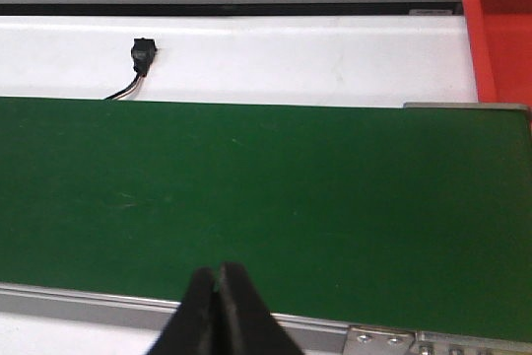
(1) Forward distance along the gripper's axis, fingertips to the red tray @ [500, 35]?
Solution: I'd say 0.36 meters.
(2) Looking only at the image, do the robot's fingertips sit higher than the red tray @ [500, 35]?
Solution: No.
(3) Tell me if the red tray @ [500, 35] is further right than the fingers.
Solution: yes
